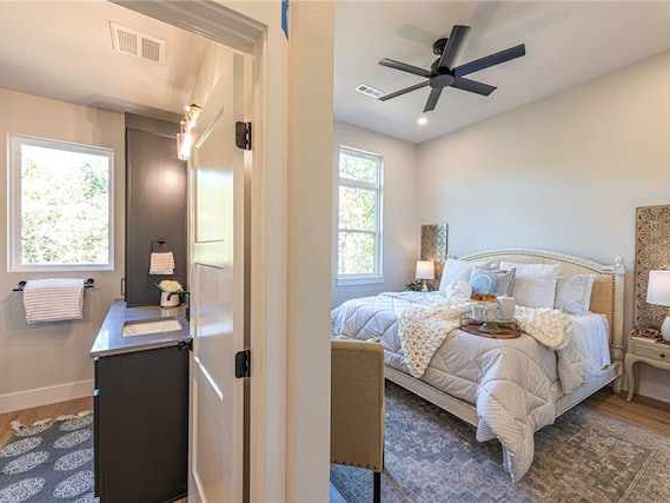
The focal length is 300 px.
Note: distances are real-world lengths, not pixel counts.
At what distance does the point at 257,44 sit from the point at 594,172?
154 inches

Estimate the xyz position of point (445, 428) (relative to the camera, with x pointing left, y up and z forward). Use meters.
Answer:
(-0.85, -1.36, 2.31)

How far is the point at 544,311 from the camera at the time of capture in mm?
2437

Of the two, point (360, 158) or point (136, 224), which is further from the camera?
point (360, 158)

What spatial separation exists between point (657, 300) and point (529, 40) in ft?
8.14

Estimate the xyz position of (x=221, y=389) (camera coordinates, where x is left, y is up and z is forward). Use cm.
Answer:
(40, -49, 104)

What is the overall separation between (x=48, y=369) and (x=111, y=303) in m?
0.72

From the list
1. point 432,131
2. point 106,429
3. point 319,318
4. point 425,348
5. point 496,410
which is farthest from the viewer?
point 432,131

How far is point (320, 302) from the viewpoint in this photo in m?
0.91

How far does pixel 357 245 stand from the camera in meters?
4.72

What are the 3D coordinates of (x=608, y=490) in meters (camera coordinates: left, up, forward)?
(-1.56, -1.37, 1.74)

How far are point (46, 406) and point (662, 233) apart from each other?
227 inches

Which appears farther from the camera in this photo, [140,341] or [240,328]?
[140,341]

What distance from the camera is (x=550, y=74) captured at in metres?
3.19

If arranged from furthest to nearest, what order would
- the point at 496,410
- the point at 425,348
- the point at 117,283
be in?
the point at 117,283 → the point at 425,348 → the point at 496,410

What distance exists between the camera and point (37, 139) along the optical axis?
102 inches

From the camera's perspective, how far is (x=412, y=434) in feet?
7.34

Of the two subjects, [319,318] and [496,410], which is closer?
[319,318]

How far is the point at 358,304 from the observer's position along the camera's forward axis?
3.20 metres

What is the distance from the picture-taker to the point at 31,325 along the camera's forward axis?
257cm

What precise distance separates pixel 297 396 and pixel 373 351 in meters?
0.78

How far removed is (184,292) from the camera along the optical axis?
89.8 inches

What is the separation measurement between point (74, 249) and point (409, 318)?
125 inches
